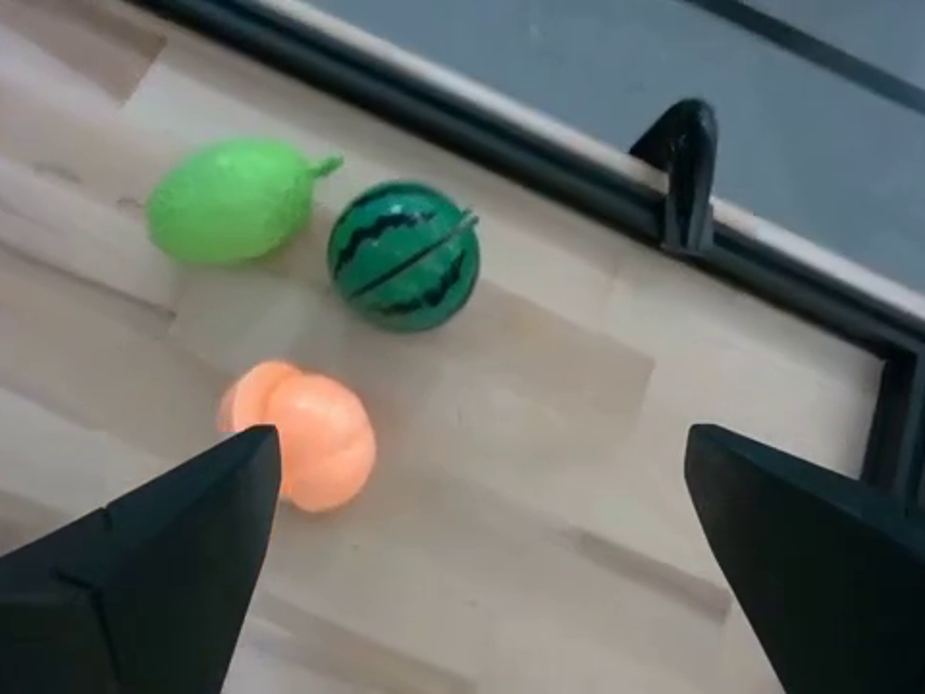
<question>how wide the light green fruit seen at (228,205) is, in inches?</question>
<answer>2.5</answer>
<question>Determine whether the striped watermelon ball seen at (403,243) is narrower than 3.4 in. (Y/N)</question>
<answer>Y.</answer>
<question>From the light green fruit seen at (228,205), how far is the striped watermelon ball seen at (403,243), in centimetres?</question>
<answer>7.2</answer>
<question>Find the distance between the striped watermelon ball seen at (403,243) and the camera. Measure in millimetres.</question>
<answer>233</answer>
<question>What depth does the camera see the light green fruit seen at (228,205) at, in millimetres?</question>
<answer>244</answer>
